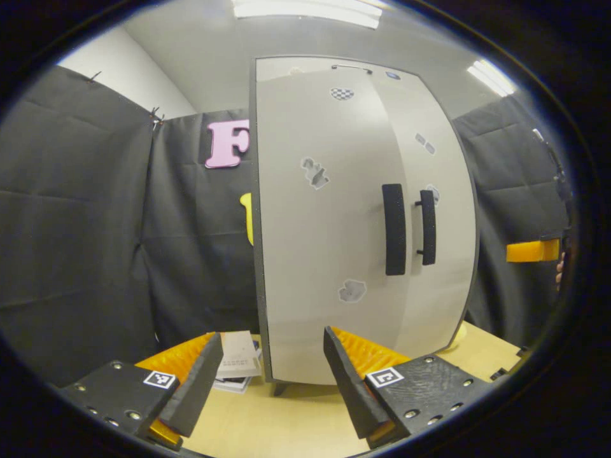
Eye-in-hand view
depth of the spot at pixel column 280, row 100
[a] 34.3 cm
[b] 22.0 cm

[a] 34.3 cm

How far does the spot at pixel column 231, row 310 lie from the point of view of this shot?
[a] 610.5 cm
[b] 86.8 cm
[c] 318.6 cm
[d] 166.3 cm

[b] 86.8 cm

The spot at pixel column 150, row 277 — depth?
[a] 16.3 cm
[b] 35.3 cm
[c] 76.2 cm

[c] 76.2 cm

